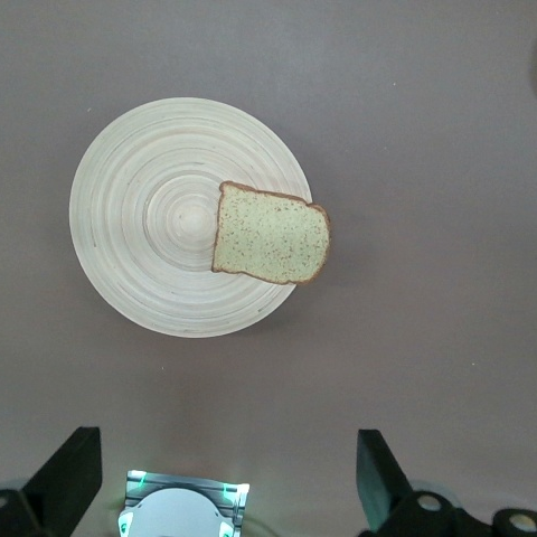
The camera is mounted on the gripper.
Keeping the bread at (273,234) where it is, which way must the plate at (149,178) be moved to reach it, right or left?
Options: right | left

right

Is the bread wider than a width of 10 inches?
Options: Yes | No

No

